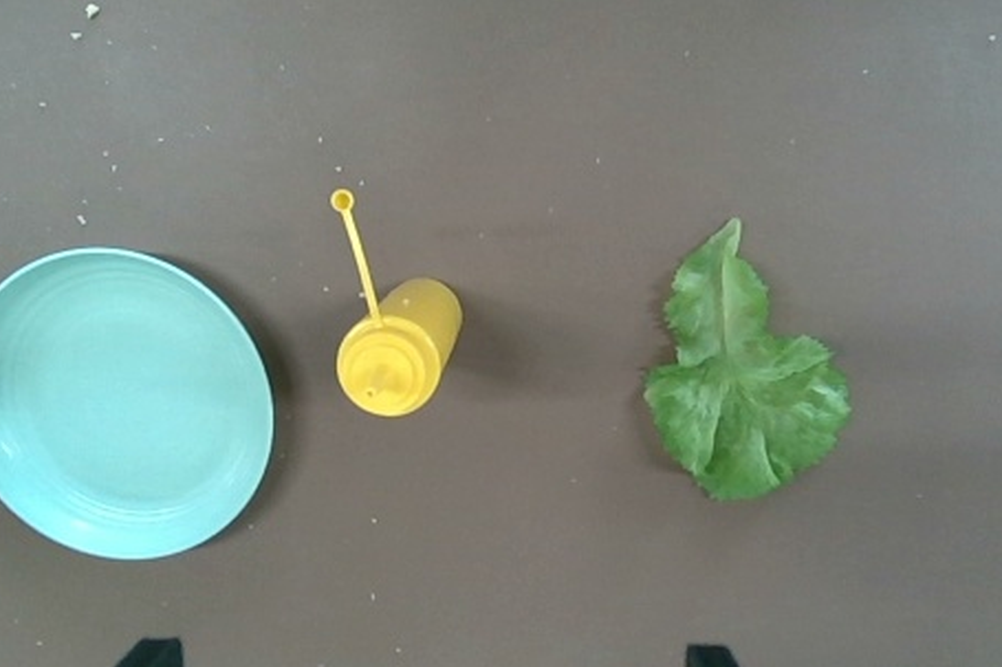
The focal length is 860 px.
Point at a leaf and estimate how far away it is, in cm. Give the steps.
Pixel: (749, 406)
Edge pixels: (672, 294), (799, 472)
Apparent size = sqrt((799 - 672)**2 + (472 - 294)**2) = 219 px
Physical size ~ 14.0 cm
Depth = focal length * physical size / apparent size = 860 * 14.0 / 219 = 55.0 cm
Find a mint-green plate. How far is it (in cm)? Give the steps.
Pixel: (113, 395)
Edge pixels: (114, 249), (114, 558)
Apparent size = 558 - 249 = 309 px
Physical size ~ 19.7 cm
Depth = focal length * physical size / apparent size = 860 * 19.7 / 309 = 54.8 cm
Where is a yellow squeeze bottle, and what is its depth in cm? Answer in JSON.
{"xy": [393, 359], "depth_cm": 37.6}
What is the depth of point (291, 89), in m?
0.50
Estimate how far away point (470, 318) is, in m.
0.53
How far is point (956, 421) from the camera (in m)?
0.53
